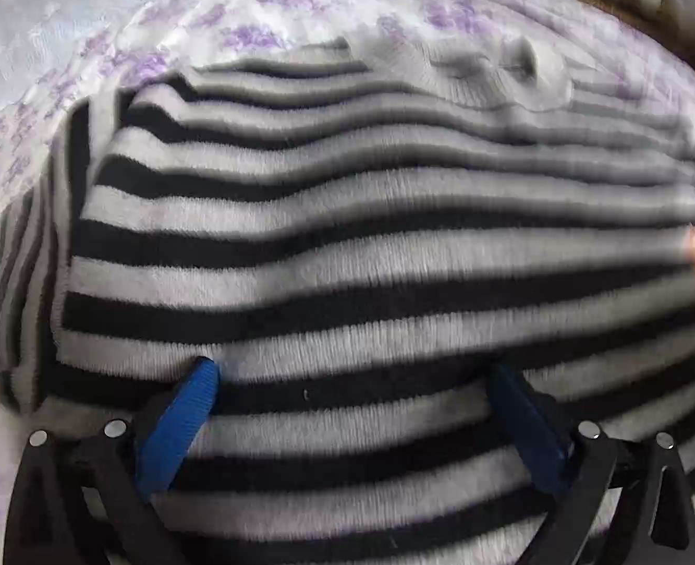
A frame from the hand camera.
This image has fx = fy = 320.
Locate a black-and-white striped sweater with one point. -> (356, 264)
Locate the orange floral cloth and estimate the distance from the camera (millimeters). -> The camera can't see the orange floral cloth from here.
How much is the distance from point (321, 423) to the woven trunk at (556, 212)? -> This image doesn't seem to have a woven trunk in it.
